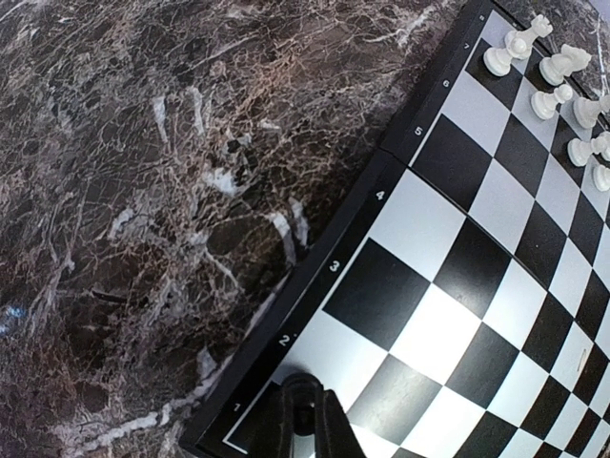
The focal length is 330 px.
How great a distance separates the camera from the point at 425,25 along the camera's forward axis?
0.15 metres

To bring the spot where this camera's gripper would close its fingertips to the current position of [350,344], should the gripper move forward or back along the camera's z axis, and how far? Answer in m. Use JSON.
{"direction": "forward", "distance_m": 0.021}

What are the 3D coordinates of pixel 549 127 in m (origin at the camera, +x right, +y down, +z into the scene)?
(0.136, -0.055, 0.134)

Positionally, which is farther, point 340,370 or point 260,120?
point 260,120

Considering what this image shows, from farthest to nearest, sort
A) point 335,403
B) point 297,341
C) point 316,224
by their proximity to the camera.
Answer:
point 316,224 → point 297,341 → point 335,403

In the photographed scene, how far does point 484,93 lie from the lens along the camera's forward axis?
0.427 ft

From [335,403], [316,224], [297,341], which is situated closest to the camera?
[335,403]

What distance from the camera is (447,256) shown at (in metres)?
0.12

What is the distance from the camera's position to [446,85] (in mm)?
128

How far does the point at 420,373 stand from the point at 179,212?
0.12 metres

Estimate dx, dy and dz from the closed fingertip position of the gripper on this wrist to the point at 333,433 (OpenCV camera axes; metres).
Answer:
(0.006, -0.007, -0.027)

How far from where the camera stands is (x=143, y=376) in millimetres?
119

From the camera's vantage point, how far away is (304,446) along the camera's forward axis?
10.7 cm

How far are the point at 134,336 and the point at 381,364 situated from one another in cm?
10.0

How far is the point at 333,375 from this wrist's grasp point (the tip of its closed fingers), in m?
0.02

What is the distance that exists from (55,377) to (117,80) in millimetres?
142

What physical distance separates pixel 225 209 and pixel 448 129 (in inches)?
3.93

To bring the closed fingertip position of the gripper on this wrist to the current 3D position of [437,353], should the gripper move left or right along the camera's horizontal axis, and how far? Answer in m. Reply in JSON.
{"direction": "right", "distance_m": 0.054}

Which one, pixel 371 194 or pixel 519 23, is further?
pixel 519 23

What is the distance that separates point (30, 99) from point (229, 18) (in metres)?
0.11

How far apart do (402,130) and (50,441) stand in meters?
0.22

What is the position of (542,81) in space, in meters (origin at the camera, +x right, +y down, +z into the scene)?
(0.141, -0.085, 0.137)

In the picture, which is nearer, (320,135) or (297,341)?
(297,341)

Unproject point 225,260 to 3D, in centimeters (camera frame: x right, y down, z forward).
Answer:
(-2.8, 1.2, 12.7)

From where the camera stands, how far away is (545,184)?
130 millimetres

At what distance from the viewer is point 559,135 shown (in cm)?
13.5

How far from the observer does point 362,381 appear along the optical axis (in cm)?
11.3
